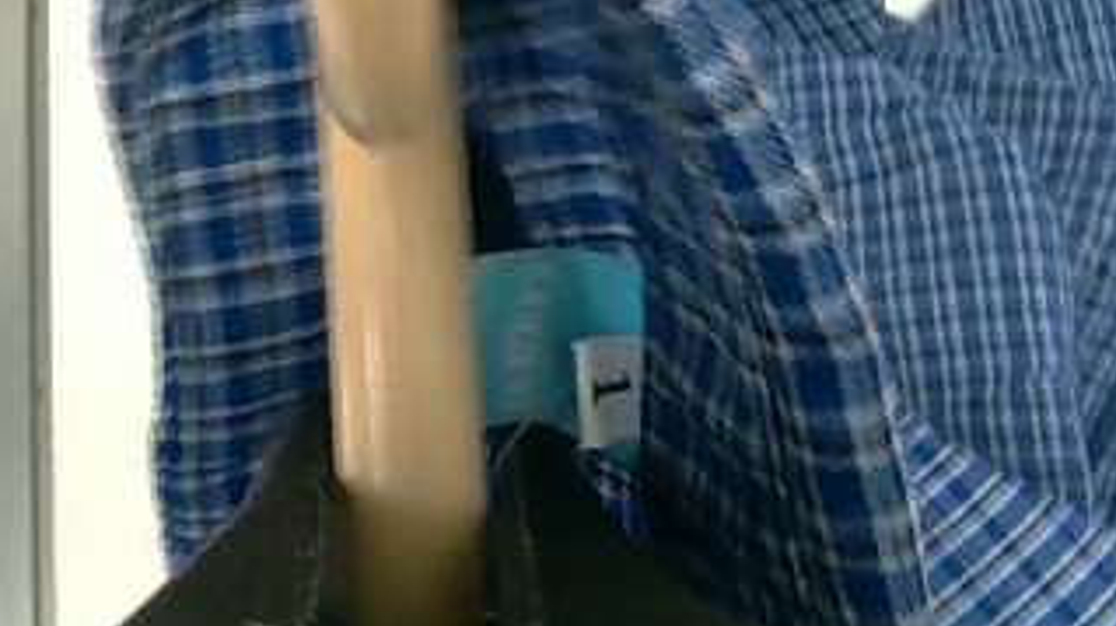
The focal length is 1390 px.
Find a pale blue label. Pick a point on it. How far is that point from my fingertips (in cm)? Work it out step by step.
Where the fingertips would meet: pixel (399, 463), depth ≈ 14.9 cm
Pale blue label: pixel (544, 299), depth ≈ 13.3 cm
Ahead = object depth − fingertip depth = 13.3 − 14.9 = -1.6 cm
Right of the fingertips ≈ 1.4 cm
Down from the fingertips ≈ -1.8 cm
Straight-line distance = √(ahead² + right² + down²) = √((-1.6)² + 1.4² + (-1.8)²) = 2.8 cm
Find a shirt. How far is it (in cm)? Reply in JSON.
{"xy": [1103, 299], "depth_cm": 31.6}
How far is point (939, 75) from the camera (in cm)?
35.4
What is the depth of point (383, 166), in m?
0.11
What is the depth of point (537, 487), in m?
0.12
